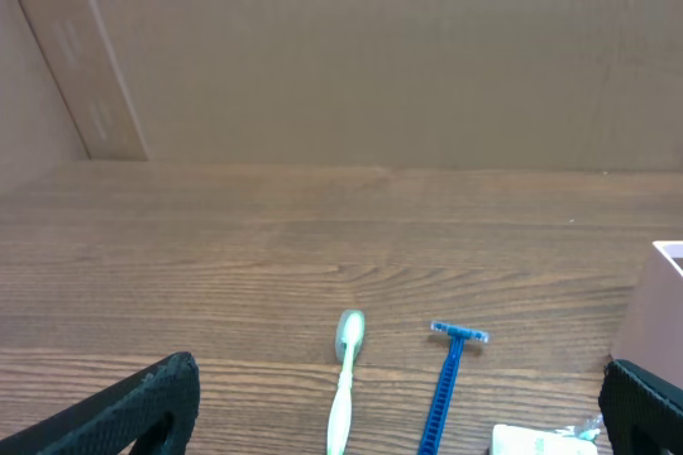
Prompt: Do the gripper's fingertips sit within 10 cm of the toothbrush handle seen at [342, 405], measured in a straight line? Format: JSON
Response: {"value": false}

Prompt: Toward which side of the frame must the toothbrush handle seen at [342, 405] be moved to get to the blue razor seen at [462, 334]? Say left or right. Format: JSON
Response: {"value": "right"}

Prompt: Suppose the gripper extends 30 cm forward. Do the fingertips end up short of the point level with the blue razor seen at [462, 334]? Format: JSON
Response: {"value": false}

Prompt: In image coordinates, must the toothbrush handle seen at [342, 405] move up or down to reach the blue razor seen at [462, 334]? Format: JSON
Response: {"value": "up"}

